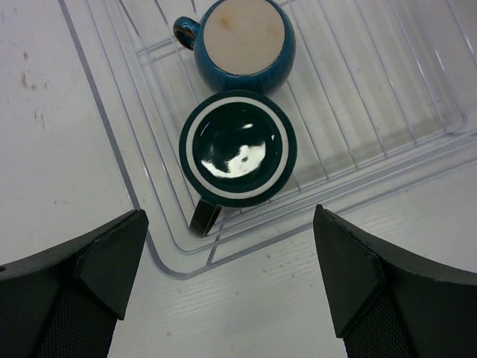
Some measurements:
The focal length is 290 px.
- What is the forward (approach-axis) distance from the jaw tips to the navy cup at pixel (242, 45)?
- Estimated 14.0cm.
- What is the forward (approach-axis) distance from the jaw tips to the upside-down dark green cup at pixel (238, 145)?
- Estimated 6.8cm.
